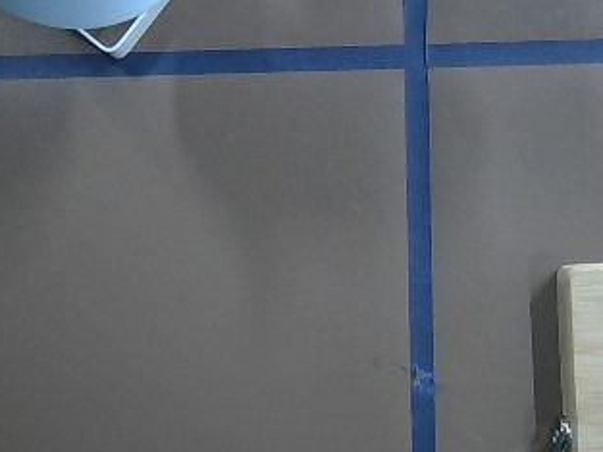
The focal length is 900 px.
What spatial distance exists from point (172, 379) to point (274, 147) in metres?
0.103

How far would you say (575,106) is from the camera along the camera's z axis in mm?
362

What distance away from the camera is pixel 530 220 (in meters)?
0.360

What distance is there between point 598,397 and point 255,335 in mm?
136

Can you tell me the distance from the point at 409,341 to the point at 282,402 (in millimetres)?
57

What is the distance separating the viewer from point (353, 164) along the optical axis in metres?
0.362

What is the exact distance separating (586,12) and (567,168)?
6.3cm

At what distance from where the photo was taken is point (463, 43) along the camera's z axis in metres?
0.365

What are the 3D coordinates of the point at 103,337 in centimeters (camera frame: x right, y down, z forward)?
(-8.0, 4.5, 36.0)

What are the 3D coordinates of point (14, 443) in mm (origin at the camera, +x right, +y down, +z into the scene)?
(-116, 88, 359)

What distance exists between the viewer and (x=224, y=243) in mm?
362

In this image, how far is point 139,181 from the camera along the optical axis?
1.192 feet

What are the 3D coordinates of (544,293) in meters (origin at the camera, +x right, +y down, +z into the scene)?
(0.098, 0.027, 0.359)

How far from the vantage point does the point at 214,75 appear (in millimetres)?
365

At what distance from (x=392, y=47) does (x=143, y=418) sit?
180mm

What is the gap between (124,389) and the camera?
0.359 metres

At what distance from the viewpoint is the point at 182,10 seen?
0.367m

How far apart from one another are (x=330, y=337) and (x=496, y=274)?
7.1 cm
